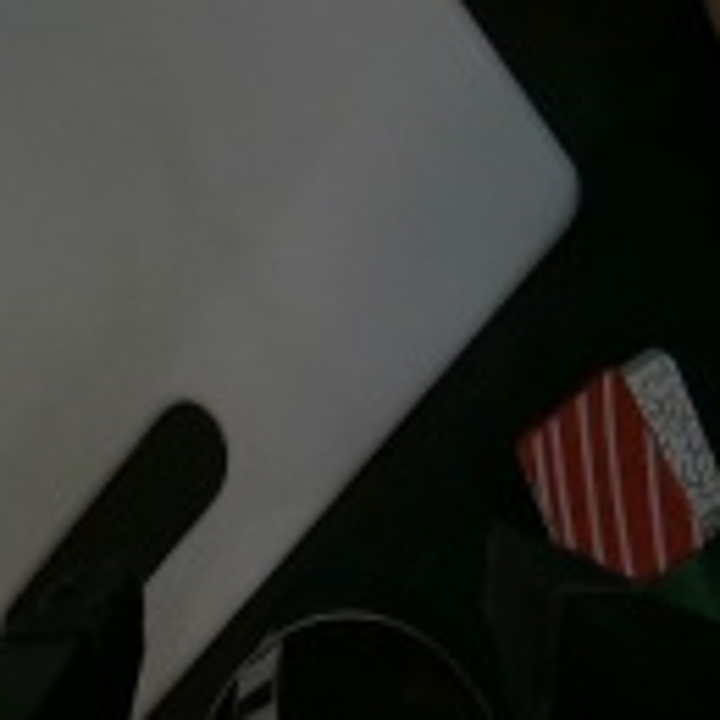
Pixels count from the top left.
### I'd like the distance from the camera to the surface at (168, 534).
About 21.0 cm

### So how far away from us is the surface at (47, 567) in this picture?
About 21.3 cm

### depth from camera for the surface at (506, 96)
About 20.1 cm

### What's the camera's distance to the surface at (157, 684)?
About 20.9 cm

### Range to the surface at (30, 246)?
About 21.3 cm

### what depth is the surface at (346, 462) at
About 20.5 cm

